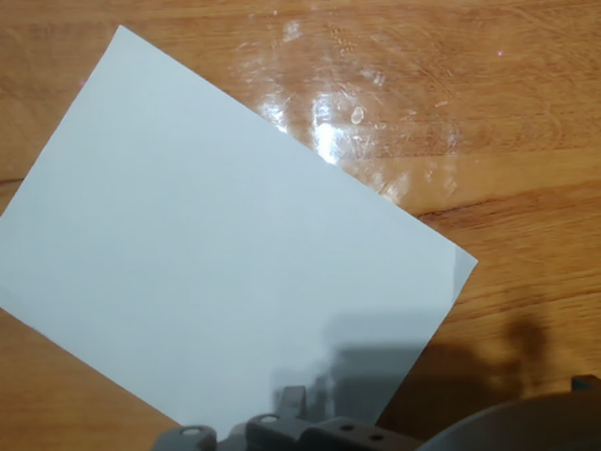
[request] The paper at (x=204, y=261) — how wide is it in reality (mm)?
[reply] Close to 210 millimetres.
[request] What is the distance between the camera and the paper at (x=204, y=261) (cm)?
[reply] Roughly 42.8 centimetres.
